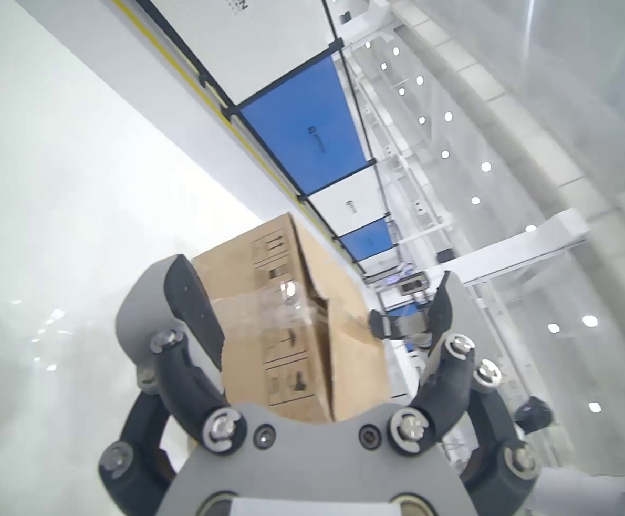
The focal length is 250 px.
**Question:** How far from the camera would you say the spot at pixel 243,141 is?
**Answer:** 2491 millimetres from the camera.

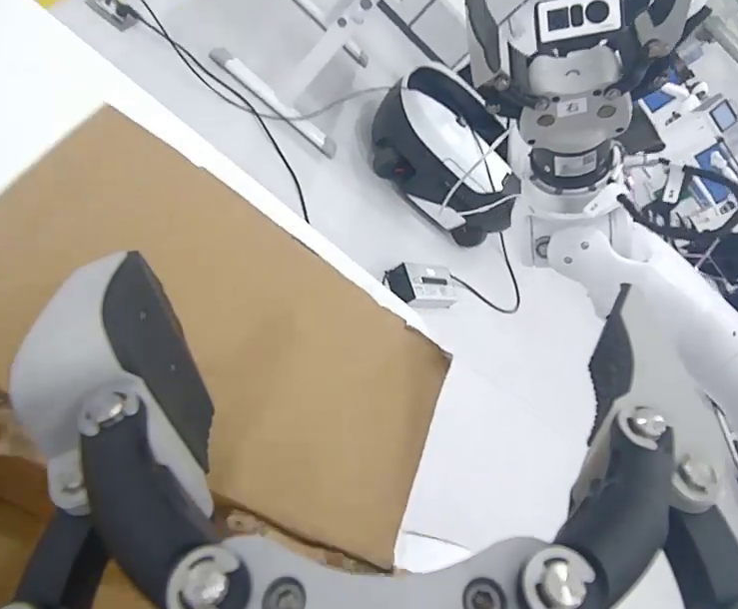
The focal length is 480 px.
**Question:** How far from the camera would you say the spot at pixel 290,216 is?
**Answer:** 538 millimetres from the camera.

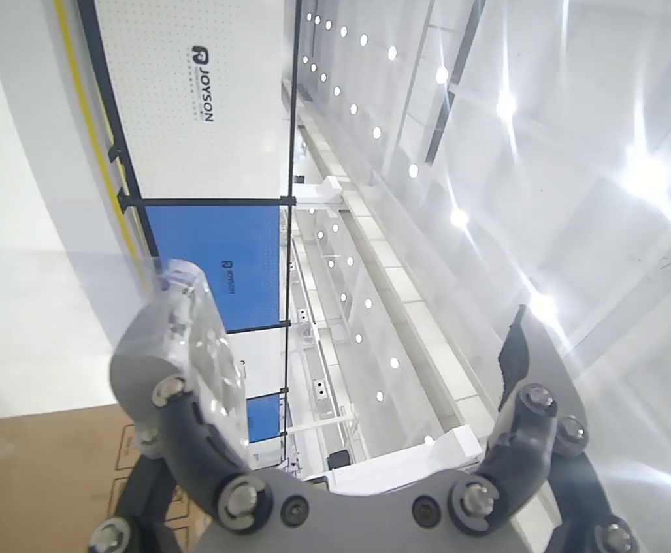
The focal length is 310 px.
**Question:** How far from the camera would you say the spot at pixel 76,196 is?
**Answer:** 1657 millimetres from the camera.

